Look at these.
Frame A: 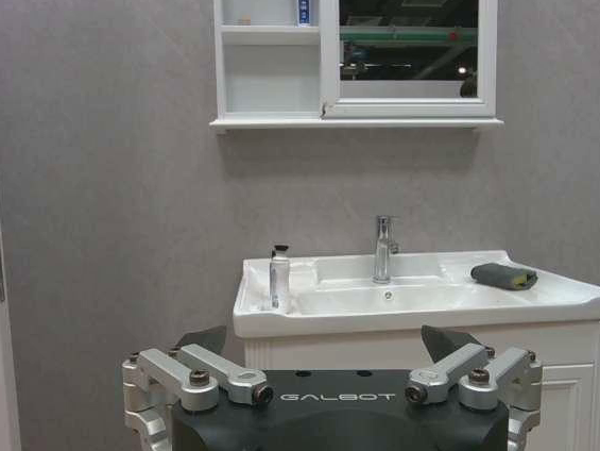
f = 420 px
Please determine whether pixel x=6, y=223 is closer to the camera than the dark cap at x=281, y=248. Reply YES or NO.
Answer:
NO.
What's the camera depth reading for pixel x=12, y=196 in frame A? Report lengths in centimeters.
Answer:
121 centimeters.
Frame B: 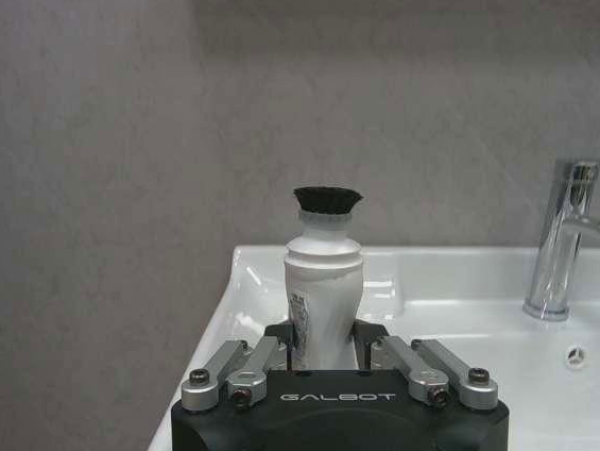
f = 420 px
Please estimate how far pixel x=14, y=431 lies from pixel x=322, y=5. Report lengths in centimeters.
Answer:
77 centimeters.
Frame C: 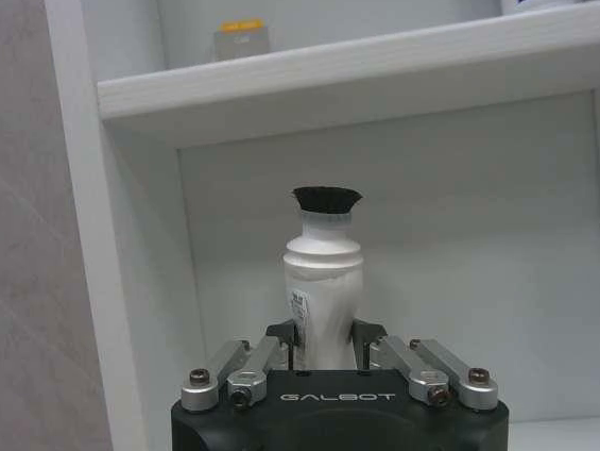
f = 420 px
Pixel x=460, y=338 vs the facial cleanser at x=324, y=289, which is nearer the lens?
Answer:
The facial cleanser at x=324, y=289.
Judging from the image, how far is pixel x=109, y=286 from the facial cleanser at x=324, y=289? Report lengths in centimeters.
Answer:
10 centimeters.
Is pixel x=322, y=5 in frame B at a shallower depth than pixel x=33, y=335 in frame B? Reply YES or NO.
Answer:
YES.
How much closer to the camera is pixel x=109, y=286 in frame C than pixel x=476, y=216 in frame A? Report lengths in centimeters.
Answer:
110 centimeters.
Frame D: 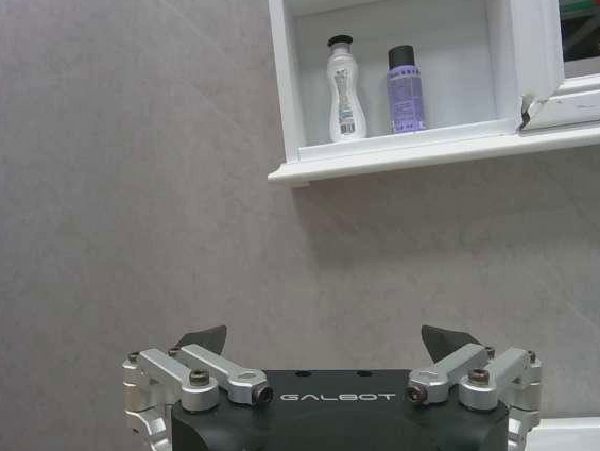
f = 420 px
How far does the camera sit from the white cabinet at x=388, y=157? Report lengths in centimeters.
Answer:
50 centimeters.
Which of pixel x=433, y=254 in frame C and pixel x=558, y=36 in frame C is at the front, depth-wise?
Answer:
Pixel x=558, y=36 in frame C.
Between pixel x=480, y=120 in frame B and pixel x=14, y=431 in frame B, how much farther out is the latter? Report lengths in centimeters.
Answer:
10 centimeters.
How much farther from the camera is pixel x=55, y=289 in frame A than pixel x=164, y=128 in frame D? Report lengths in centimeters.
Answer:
55 centimeters.
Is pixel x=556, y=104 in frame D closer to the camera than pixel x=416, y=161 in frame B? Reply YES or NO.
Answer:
YES.
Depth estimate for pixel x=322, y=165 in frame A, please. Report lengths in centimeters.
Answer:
125 centimeters.
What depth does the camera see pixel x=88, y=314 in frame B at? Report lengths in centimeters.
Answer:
60 centimeters.
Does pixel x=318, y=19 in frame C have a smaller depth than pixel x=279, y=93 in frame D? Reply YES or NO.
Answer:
YES.
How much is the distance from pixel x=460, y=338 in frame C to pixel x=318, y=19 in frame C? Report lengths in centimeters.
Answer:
23 centimeters.
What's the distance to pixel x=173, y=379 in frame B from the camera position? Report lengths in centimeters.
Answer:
62 centimeters.
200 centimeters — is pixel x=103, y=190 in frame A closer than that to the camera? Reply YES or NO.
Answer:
YES.
